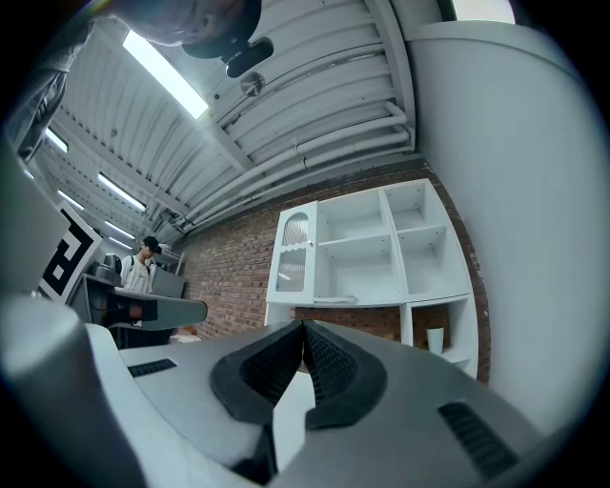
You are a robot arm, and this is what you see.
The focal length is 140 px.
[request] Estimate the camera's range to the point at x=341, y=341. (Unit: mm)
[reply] The depth is 77 millimetres.
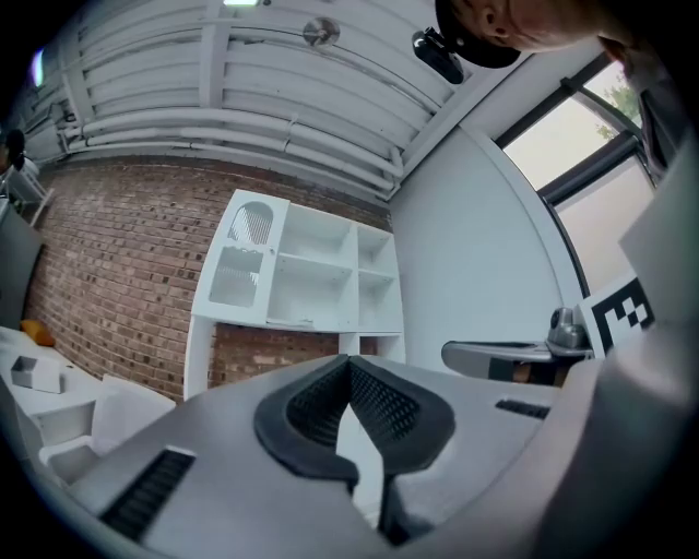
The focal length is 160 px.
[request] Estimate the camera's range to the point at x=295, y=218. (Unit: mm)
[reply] The depth is 919 millimetres.
